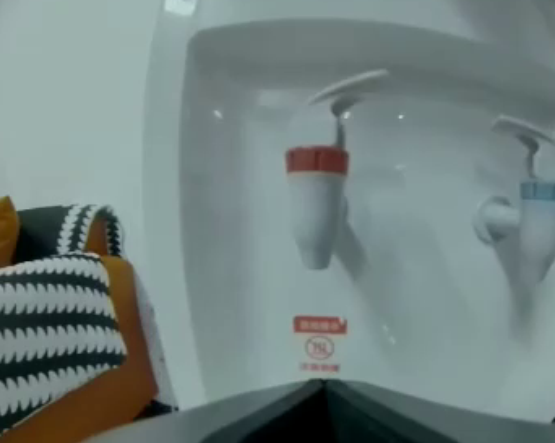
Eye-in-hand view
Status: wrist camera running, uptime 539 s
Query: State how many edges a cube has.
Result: A cube has 12 edges.
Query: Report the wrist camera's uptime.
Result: The wrist camera's uptime is 539 s.
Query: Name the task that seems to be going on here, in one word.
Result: Dispensing
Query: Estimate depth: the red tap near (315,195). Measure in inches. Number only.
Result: 3.5
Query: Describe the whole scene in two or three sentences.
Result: A white water dispenser fills most of the view, with a red-banded tap near the middle and a blue-banded tap at the right edge. A small red and white label is stuck below the middle tap. On the left is something orange with a dark and white zigzag pattern, and dark gripper parts show at the bottom.
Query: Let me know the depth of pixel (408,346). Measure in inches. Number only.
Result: 5.1
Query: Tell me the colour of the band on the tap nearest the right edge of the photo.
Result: The band on that tap is blue.
